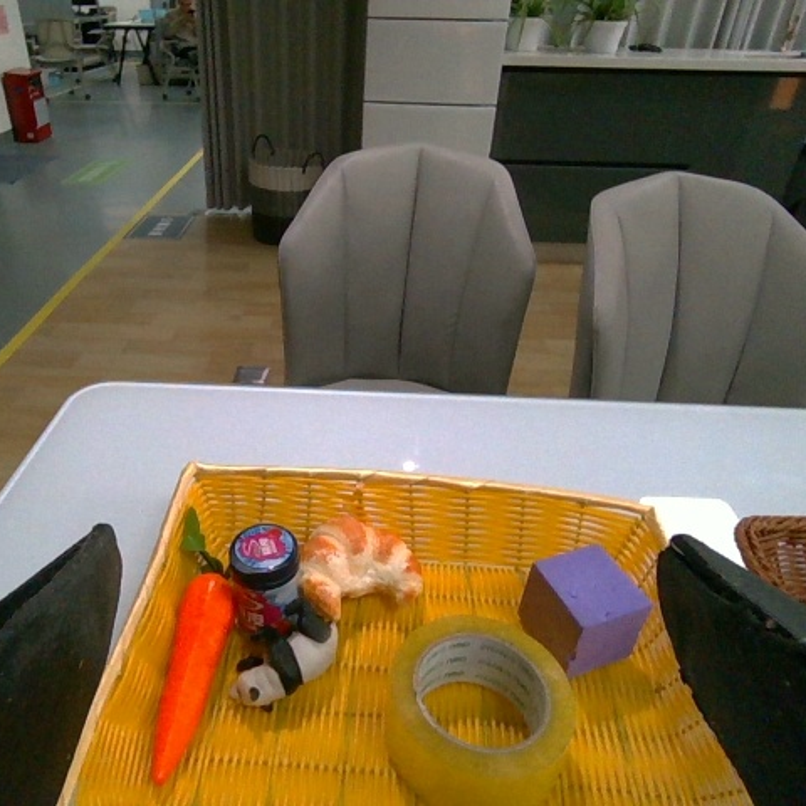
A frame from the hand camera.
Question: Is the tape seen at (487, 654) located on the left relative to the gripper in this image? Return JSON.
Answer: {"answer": false}

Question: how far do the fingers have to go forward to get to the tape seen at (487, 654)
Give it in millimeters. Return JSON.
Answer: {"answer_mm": 215}

